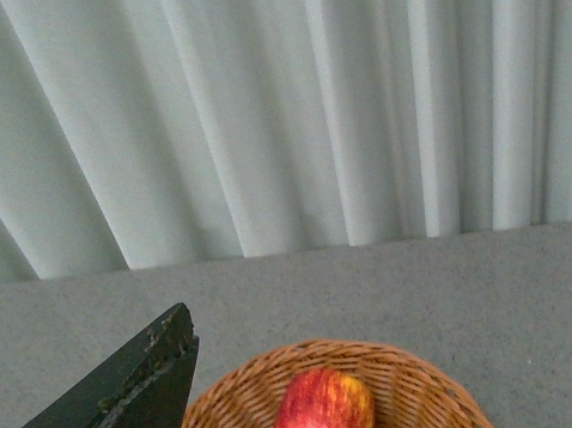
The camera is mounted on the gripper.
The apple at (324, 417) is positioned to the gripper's left.
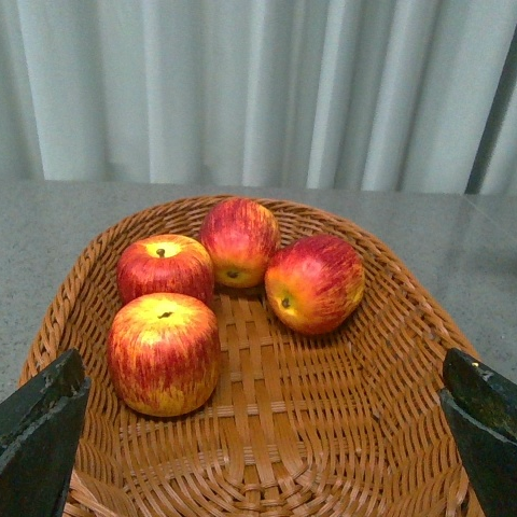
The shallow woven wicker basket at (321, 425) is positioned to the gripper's right.
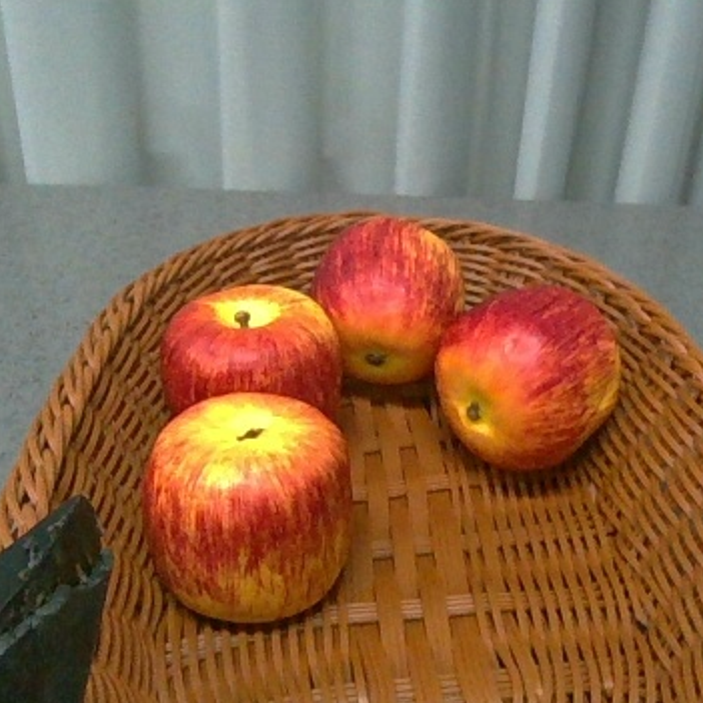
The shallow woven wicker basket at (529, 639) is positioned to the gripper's right.
